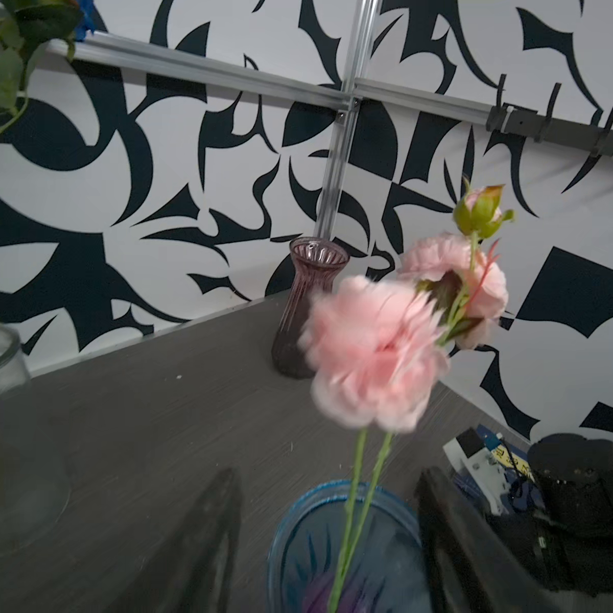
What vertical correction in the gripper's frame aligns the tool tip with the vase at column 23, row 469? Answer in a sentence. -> For the arm to point straight at the vase at column 23, row 469, its up/down shift in gripper coordinates is 0.188 m down.
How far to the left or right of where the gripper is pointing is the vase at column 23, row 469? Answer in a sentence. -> Centering the tool tip on the vase at column 23, row 469 calls for a sideways translation of 0.276 m to the left.
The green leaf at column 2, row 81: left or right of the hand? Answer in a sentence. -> Compared with the jaws, the green leaf at column 2, row 81 is off to the left.
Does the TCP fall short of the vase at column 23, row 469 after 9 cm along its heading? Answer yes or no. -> Yes.
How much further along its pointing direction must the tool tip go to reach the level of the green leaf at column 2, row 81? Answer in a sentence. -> The forward offset of the green leaf at column 2, row 81 from the gripper's fingertips along the tool axis is 0.248 m.
